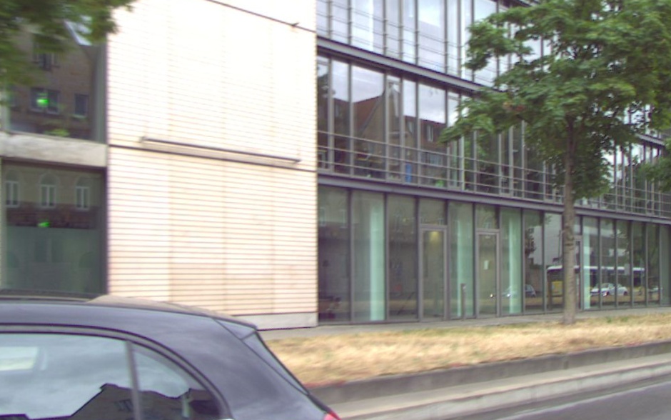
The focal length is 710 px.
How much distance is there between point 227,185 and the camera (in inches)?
675

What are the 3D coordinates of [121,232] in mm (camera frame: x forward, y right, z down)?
(15142, -4645, 463)

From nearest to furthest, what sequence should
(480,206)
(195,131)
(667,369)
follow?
(667,369), (195,131), (480,206)

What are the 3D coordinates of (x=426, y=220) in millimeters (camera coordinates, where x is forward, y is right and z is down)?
(27124, 3414, 402)

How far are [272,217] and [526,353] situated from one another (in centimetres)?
966

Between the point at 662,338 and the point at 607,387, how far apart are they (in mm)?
3080

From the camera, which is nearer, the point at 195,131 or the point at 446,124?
the point at 195,131

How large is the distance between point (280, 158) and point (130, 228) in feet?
15.2

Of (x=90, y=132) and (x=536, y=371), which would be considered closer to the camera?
(x=536, y=371)

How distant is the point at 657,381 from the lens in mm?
9872

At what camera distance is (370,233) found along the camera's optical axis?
2182cm

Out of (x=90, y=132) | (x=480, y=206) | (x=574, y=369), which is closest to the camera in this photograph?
(x=574, y=369)

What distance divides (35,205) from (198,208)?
13.4ft

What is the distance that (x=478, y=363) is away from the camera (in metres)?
8.45

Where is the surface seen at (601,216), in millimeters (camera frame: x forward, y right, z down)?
(30746, 11232, 282)

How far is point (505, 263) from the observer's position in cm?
2711

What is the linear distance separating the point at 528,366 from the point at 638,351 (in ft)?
10.2

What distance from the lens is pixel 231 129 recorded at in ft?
56.9

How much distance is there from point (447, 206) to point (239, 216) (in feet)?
28.4

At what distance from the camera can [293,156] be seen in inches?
721

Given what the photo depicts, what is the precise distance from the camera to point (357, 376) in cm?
711

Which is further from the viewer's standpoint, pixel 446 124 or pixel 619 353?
pixel 446 124

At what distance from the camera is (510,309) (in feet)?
87.8
